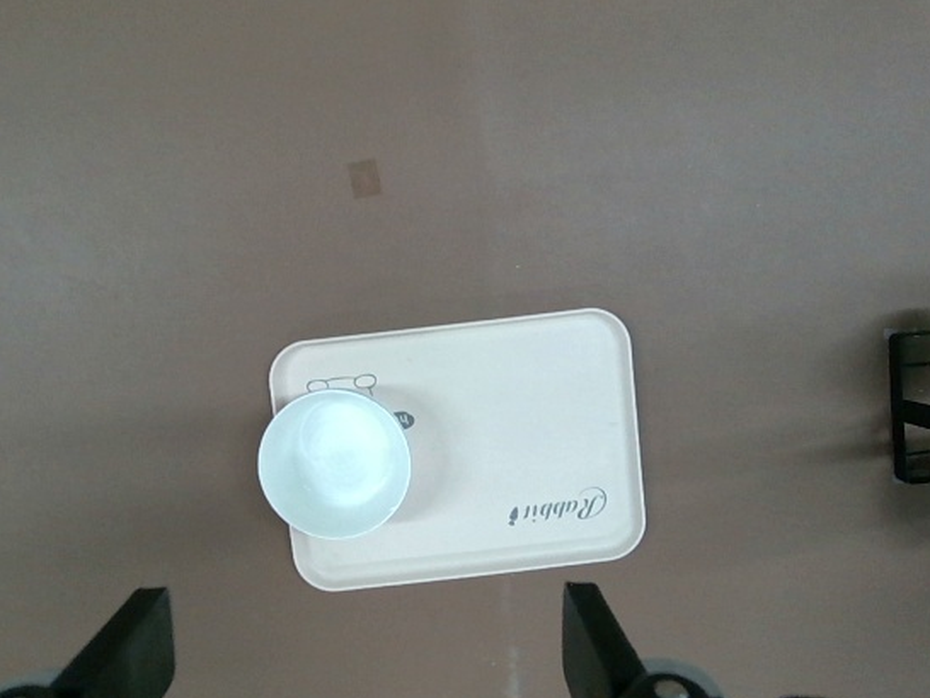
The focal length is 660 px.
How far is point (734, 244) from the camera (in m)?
0.555
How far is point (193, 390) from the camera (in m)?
0.568
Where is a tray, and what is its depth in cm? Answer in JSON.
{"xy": [515, 407], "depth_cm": 56.7}
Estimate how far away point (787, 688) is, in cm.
58.8
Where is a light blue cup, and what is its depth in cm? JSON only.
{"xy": [332, 450], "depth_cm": 55.6}
